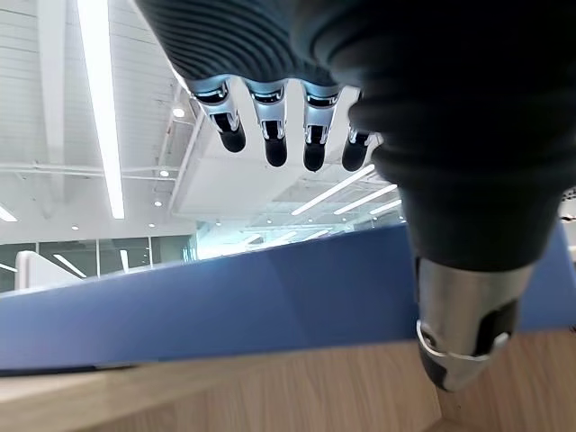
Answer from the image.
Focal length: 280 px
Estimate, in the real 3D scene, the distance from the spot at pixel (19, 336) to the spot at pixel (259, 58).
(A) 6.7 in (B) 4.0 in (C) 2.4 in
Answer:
A
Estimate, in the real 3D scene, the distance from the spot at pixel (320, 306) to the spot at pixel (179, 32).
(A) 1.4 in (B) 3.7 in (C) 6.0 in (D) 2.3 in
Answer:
B
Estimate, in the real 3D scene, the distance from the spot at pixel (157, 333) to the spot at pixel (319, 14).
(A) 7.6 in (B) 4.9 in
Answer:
B
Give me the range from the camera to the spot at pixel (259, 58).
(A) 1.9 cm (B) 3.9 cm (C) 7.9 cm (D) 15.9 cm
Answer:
C
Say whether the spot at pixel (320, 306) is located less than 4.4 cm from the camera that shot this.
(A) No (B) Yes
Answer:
A
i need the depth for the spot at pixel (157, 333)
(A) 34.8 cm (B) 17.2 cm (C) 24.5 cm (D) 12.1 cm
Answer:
D
